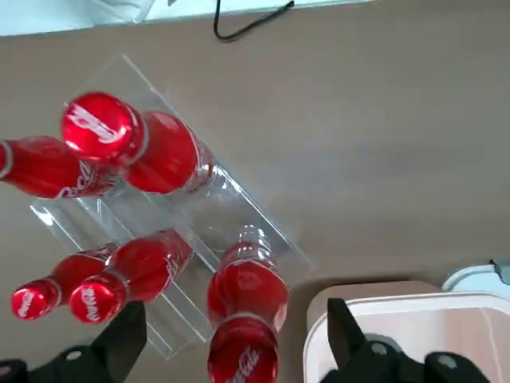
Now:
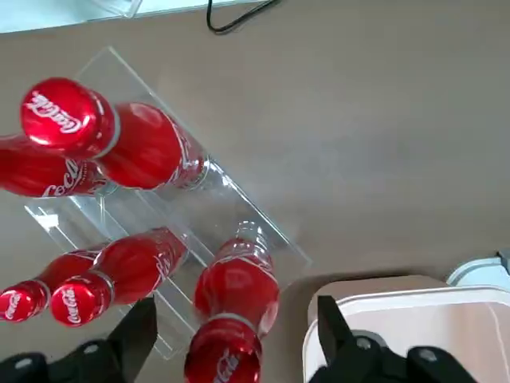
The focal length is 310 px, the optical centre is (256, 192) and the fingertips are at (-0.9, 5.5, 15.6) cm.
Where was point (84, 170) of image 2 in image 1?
[96, 172]
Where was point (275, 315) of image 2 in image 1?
[284, 316]
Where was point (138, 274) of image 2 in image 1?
[150, 275]
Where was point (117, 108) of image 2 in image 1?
[144, 118]
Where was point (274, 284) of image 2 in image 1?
[283, 286]
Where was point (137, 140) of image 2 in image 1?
[161, 148]
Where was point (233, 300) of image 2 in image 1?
[246, 301]
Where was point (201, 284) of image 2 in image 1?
[213, 285]
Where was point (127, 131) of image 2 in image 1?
[153, 140]
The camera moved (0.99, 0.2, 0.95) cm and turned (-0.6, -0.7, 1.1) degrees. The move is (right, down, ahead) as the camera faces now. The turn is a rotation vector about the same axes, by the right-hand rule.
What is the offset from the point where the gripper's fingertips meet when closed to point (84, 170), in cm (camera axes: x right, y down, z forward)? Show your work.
Same point in image 1: (96, 172)
Lens distortion: small
With the camera's turn undone = (96, 172) rotated by (0.6, 0.7, -1.1) degrees = (100, 172)
Shift in x = 100 - 84 = 16 px
Pixels from centre = 100 - 256 = -156 px
Depth = (focal length · move right - pixels from centre · move ahead) / shift = (310 · 0.99 - (-156) · 0.95) / 16 = (306.9 - (-148.2)) / 16 = 455.1 / 16 = 28.4 cm
Right of the camera = (x - centre x) · depth / focal length = (84 - 256) · 28.4 / 310 = -15.8 cm
Down from the camera = (y - centre y) · depth / focal length = (170 - 192) · 28.4 / 310 = -2.0 cm
From the fingertips = (right, down, depth) - fingertips = (-15.8, -2.0, 28.4) - (-0.9, 5.5, 15.6) = (-14.9, -7.5, 12.8) cm
If I closed now, would that point be between the fingertips? no
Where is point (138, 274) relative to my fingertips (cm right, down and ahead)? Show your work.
Same point in image 1: (150, 275)
Lens distortion: small
With the camera's turn undone = (150, 275) rotated by (0.6, 0.7, -1.1) degrees = (156, 273)
Shift in x = 156 - 138 = 18 px
Pixels from centre = 156 - 256 = -100 px
Depth = (focal length · move right - pixels from centre · move ahead) / shift = (310 · 0.99 - (-100) · 0.95) / 18 = (306.9 - (-95)) / 18 = 401.9 / 18 = 22.3 cm
Right of the camera = (x - centre x) · depth / focal length = (138 - 256) · 22.3 / 310 = -8.5 cm
Down from the camera = (y - centre y) · depth / focal length = (274 - 192) · 22.3 / 310 = 5.9 cm
From the fingertips = (right, down, depth) - fingertips = (-8.5, 5.9, 22.3) - (-0.9, 5.5, 15.6) = (-7.6, 0.4, 6.7) cm
If I closed now, would that point be between the fingertips? no
